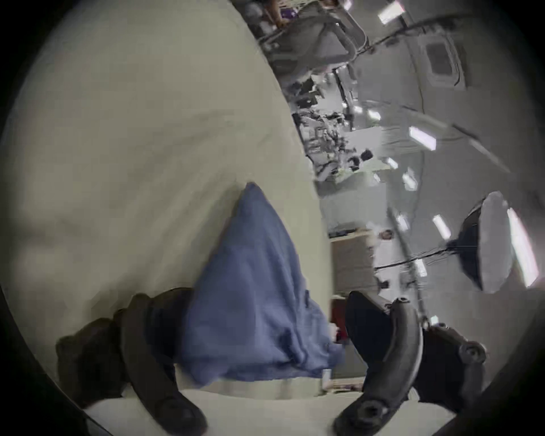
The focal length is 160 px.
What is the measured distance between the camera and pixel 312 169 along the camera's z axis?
2881mm

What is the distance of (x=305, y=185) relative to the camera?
59.1cm

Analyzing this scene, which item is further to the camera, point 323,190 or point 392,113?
point 392,113

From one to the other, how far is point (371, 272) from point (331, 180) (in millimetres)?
2866

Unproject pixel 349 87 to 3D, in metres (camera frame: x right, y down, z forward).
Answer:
(3.292, -5.611, 4.906)

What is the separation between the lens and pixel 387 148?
4.603 meters

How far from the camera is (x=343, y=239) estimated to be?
1.348m

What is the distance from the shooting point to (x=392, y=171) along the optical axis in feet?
19.447

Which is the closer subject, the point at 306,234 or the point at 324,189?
the point at 306,234

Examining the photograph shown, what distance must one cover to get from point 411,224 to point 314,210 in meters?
8.640

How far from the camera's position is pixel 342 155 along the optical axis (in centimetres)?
252.8

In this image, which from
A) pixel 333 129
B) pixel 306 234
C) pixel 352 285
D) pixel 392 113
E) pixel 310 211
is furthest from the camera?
pixel 392 113

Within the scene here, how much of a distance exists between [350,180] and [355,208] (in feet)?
2.267

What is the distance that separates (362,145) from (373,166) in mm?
2241

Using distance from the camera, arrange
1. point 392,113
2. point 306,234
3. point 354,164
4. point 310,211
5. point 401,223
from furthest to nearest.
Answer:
1. point 401,223
2. point 392,113
3. point 354,164
4. point 310,211
5. point 306,234

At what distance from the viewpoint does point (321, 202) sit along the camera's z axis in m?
3.287

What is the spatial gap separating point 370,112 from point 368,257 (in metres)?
7.157

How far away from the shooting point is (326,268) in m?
0.846

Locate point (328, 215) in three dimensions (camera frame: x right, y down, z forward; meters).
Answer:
(1.211, -0.070, 3.412)

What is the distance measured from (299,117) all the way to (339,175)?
1.558 metres

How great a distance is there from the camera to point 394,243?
5593mm

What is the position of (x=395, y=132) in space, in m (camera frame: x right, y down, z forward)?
(4.431, -3.124, 4.189)

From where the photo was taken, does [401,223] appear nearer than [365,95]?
No
